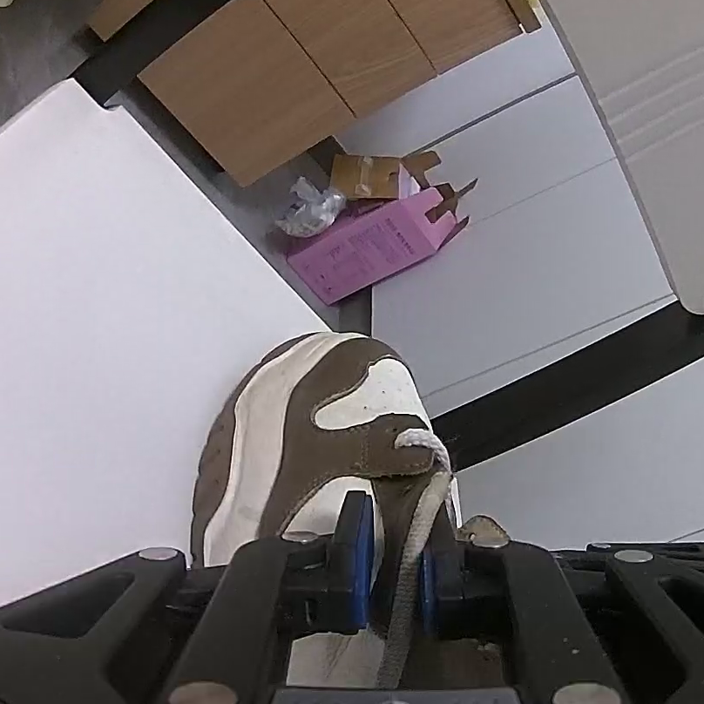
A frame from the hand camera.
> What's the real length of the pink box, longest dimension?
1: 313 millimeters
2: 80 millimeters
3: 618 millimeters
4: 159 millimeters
1: 313 millimeters
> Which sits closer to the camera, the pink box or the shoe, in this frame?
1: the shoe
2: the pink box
1: the shoe
